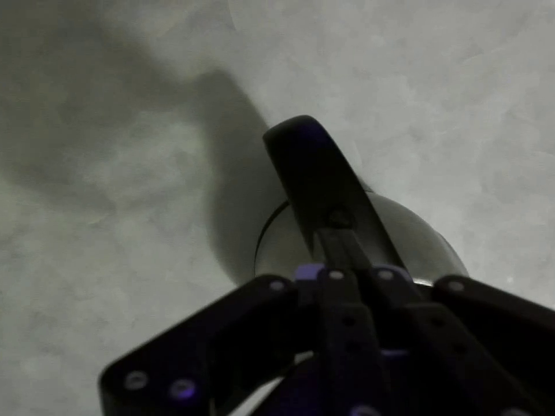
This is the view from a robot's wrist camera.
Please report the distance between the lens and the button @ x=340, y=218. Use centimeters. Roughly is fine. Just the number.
21
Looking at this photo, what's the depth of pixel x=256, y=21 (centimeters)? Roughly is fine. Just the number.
42
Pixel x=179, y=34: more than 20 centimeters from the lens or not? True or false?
true
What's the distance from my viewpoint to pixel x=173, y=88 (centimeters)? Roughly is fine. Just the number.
42
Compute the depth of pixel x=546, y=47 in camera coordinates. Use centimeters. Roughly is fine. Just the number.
43
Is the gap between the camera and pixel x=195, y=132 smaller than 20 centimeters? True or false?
false
